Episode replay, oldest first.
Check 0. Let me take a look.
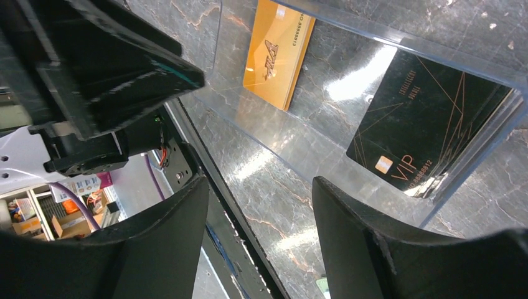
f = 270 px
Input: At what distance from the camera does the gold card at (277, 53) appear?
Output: Approx. 9.2 inches.
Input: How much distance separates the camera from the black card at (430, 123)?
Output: Approx. 6.3 inches.
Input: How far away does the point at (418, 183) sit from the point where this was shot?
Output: Approx. 7.0 inches.
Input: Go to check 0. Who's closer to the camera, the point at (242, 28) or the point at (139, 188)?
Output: The point at (242, 28).
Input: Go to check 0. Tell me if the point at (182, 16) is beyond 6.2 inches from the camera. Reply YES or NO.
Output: YES.
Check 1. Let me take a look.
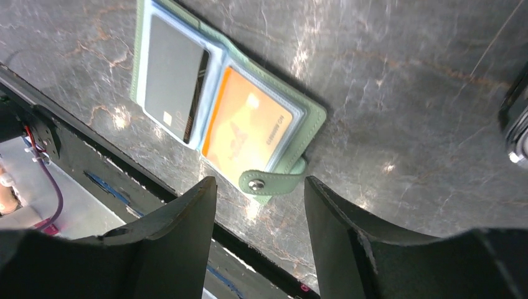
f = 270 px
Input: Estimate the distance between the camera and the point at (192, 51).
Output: Approx. 7.0 inches.
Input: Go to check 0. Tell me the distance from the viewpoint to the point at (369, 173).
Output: Approx. 8.3 inches.
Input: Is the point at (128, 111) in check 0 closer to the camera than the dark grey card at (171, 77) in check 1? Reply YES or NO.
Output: YES.
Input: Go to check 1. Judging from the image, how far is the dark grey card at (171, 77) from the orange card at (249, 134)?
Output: Approx. 2.9 inches.
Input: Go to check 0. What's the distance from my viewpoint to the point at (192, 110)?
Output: Approx. 14.3 inches.
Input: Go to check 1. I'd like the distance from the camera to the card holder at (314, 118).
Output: Approx. 6.2 inches.
